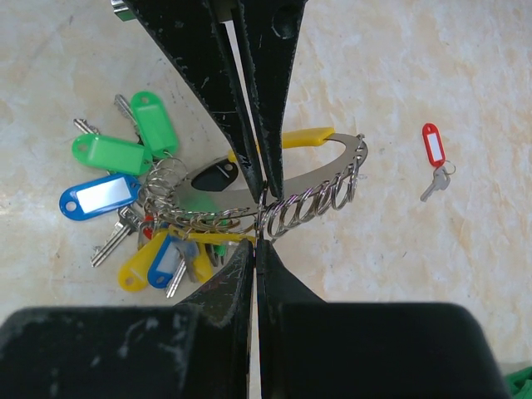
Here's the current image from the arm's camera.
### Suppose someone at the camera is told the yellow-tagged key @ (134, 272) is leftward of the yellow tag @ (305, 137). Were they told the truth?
yes

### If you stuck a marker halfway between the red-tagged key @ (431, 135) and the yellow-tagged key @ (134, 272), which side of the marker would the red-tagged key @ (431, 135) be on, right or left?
right

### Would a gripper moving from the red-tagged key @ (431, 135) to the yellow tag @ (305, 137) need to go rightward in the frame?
no

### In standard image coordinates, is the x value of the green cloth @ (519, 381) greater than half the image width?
yes

